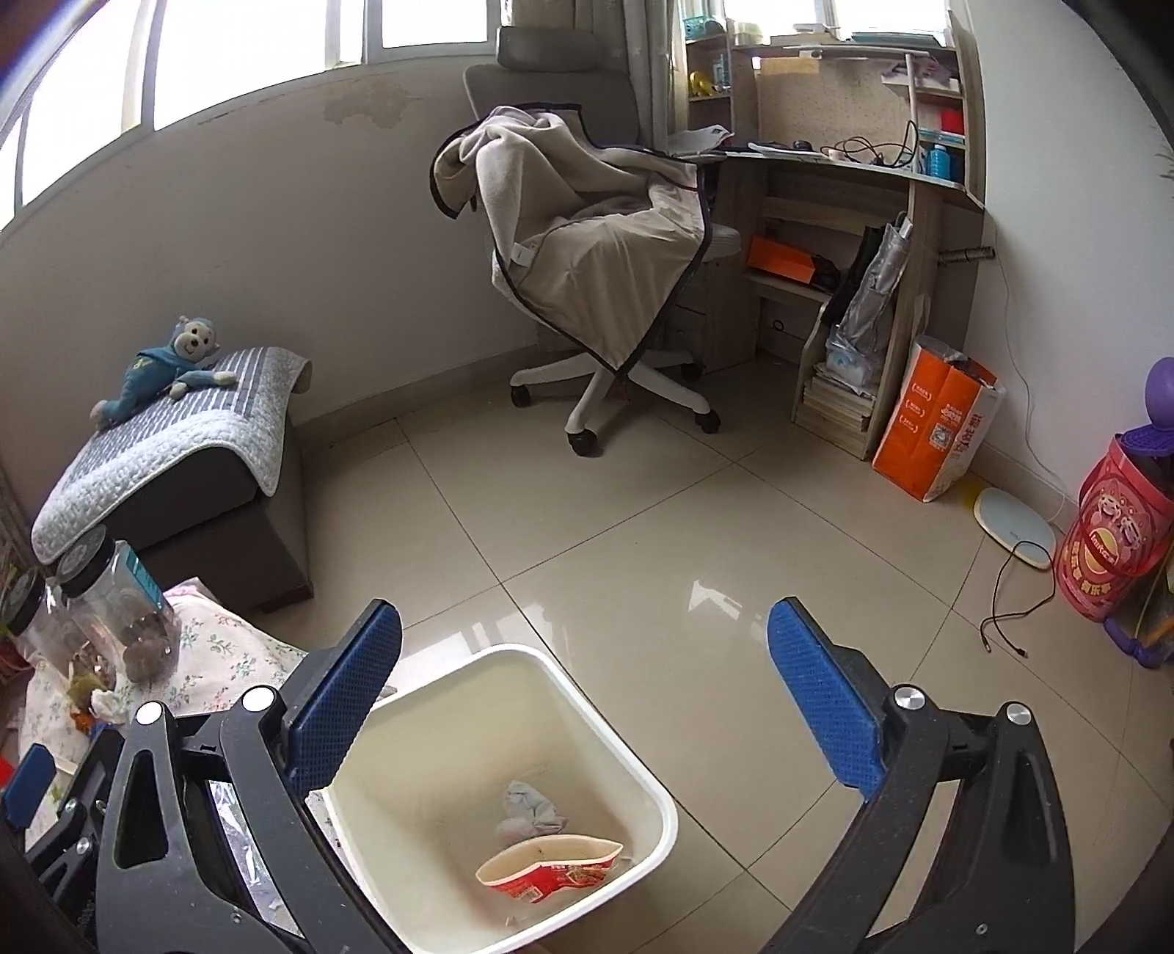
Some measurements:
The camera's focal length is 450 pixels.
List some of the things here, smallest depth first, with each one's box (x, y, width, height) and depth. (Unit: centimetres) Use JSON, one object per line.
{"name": "white trash bin", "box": [324, 644, 353, 310], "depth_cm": 35.5}
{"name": "orange paper bag", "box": [873, 335, 132, 167], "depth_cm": 72.4}
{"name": "beige blanket", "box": [431, 106, 279, 268], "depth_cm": 72.6}
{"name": "wooden desk", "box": [666, 156, 317, 303], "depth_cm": 133.5}

